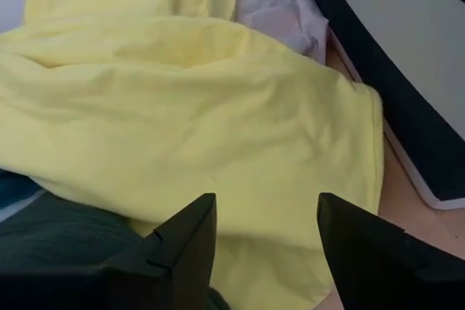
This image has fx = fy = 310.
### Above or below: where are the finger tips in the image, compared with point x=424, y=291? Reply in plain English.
In the image, the finger tips are above point x=424, y=291.

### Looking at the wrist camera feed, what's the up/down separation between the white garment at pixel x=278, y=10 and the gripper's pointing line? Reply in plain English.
In the wrist view, the vertical jog that puts the tool tip in line with the white garment at pixel x=278, y=10 is 84 millimetres up.

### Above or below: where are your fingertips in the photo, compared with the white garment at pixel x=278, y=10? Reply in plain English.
In the photo, the fingertips are below the white garment at pixel x=278, y=10.

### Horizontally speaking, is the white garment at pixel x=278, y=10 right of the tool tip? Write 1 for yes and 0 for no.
1

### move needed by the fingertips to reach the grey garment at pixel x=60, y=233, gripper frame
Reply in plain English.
From the current fingertip position, the grey garment at pixel x=60, y=233 is reached by moving 114 millimetres left, 50 millimetres down and 53 millimetres forward.

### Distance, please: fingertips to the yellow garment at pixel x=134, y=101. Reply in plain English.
The yellow garment at pixel x=134, y=101 lies roughly 156 millimetres from the fingertips.

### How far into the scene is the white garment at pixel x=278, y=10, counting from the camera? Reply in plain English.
The white garment at pixel x=278, y=10 lies at roughly 318 millimetres from the camera.

